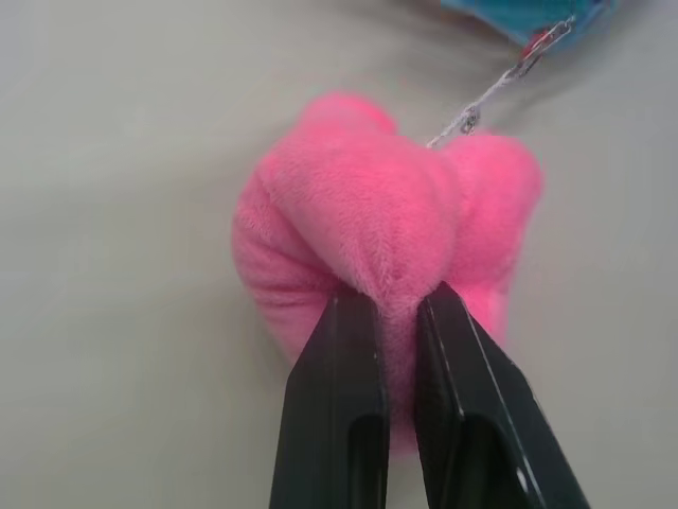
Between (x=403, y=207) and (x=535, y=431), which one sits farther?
(x=403, y=207)

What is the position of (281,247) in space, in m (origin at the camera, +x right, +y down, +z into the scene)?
(-0.013, -0.002, 0.095)

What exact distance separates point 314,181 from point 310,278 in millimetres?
21

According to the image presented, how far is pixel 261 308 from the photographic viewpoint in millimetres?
105

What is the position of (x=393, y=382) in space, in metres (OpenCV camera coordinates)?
(0.010, 0.023, 0.076)

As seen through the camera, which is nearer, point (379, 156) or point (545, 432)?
point (545, 432)

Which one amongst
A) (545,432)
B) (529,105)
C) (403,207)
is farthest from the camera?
(529,105)

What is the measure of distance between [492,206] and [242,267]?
6.2 centimetres

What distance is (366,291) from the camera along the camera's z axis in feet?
0.251

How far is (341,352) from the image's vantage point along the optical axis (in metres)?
0.065

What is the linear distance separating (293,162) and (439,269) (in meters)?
0.038

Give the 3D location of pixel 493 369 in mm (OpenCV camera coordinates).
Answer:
(24, 18, 64)

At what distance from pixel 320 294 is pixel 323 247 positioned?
0.044 feet

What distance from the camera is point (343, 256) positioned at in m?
0.079

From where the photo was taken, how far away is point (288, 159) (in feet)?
0.296

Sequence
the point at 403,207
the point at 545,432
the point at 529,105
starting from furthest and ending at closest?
the point at 529,105 > the point at 403,207 > the point at 545,432

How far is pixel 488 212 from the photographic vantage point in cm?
9.8

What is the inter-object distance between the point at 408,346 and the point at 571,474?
0.101ft

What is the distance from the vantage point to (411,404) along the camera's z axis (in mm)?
77

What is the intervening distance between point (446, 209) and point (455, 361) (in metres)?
0.034

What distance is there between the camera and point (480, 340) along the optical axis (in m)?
0.067

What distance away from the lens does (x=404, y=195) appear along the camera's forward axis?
8.1 cm
